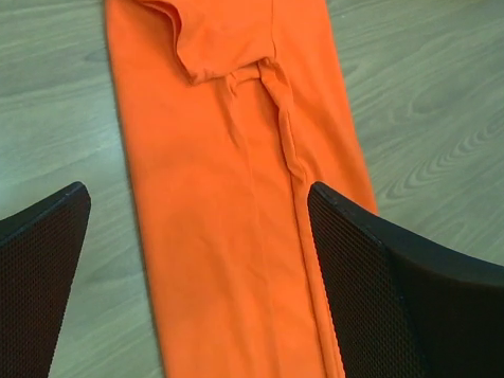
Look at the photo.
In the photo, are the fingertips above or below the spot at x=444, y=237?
Above

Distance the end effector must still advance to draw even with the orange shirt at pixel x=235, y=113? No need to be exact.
16 cm

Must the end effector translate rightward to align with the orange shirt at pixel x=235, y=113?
Yes

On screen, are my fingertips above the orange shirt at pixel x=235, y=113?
No

